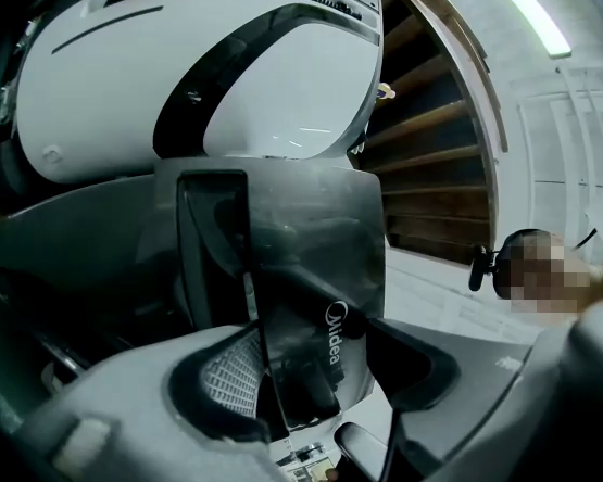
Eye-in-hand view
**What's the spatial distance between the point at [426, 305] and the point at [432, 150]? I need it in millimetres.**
1763 mm

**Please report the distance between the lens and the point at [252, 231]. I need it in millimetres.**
85 mm

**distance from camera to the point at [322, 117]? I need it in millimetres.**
311 mm

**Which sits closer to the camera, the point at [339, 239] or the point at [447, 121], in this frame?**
the point at [339, 239]

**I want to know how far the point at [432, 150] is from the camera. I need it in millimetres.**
854 mm

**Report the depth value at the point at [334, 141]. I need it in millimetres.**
375 mm

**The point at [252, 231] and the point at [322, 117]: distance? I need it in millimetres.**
358 mm

